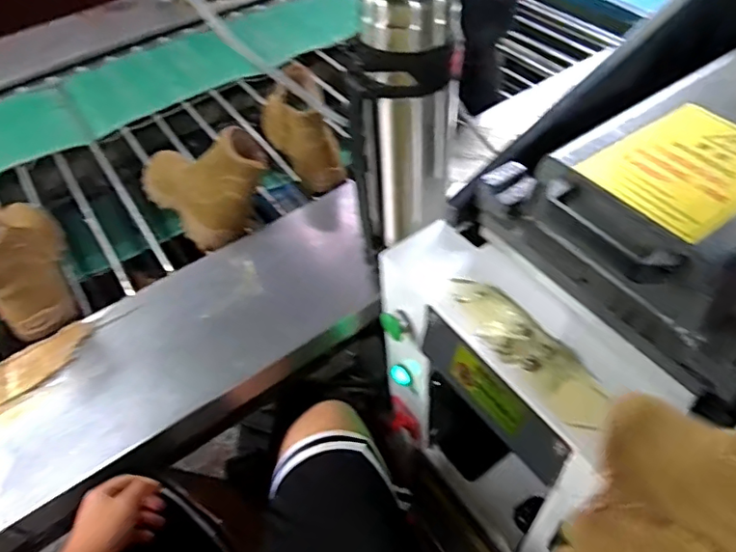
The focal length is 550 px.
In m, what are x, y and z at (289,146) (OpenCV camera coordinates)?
(-0.140, -0.233, 0.981)

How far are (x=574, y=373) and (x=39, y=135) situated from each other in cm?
138.9

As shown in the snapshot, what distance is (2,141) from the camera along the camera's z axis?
1340mm

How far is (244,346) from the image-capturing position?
0.750 m

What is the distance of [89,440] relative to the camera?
2.255 feet

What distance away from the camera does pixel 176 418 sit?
27.25 inches

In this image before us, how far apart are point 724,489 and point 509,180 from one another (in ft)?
1.280

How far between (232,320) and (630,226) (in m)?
0.535

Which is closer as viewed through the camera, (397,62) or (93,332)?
(397,62)

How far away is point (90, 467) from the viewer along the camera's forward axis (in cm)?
66.4

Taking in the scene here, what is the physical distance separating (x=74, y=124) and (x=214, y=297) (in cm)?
85.9

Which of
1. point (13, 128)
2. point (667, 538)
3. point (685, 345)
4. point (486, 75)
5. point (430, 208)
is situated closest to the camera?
point (667, 538)

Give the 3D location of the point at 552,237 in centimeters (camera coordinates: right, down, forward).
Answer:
(19.8, -4.1, 58.0)

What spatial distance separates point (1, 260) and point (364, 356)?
33.74 inches

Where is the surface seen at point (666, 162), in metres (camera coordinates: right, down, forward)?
(0.281, -0.107, 0.508)

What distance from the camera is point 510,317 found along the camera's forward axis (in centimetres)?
57.8

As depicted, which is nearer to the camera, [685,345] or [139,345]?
[685,345]

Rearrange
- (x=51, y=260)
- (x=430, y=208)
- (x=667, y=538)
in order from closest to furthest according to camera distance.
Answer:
(x=667, y=538), (x=430, y=208), (x=51, y=260)

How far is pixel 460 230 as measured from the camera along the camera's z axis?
0.667 meters

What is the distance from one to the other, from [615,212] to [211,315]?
55.3cm

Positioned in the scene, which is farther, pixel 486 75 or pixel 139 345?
pixel 486 75

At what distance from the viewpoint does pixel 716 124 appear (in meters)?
0.539

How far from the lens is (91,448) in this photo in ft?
2.226
